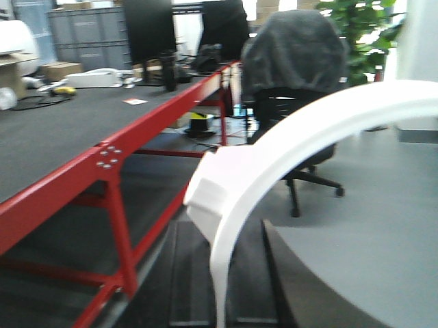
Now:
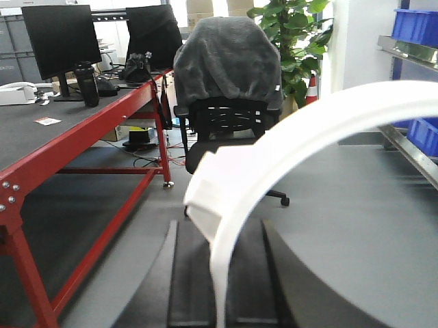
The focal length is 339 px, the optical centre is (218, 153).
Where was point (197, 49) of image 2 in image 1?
[266, 41]
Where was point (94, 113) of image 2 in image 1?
[173, 97]
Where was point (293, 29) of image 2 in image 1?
[360, 23]
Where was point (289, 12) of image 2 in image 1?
[357, 6]
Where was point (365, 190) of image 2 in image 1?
[426, 187]
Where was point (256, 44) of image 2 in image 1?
[325, 37]
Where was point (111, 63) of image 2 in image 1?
[181, 54]
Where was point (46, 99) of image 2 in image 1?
[130, 83]
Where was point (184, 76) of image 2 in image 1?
[251, 66]
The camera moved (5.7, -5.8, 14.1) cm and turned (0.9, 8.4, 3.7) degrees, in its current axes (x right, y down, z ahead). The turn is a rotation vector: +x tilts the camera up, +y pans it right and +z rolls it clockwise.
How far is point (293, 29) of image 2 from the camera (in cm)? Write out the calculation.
Same point in image 1: (360, 23)
Lens distortion: small
With the camera's turn undone = (360, 23) rotated by (-0.9, -8.4, -3.7) degrees = (296, 28)
Parallax in x = 296 - 293 = 3 px, too small to triangulate
Depth ≈ 269.1 cm
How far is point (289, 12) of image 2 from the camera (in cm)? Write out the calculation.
Same point in image 1: (357, 6)
Lens distortion: small
With the camera's turn undone = (357, 6) rotated by (-0.9, -8.4, -3.7) degrees = (292, 12)
Parallax in x = 292 - 289 = 3 px, too small to triangulate
Depth ≈ 272.7 cm
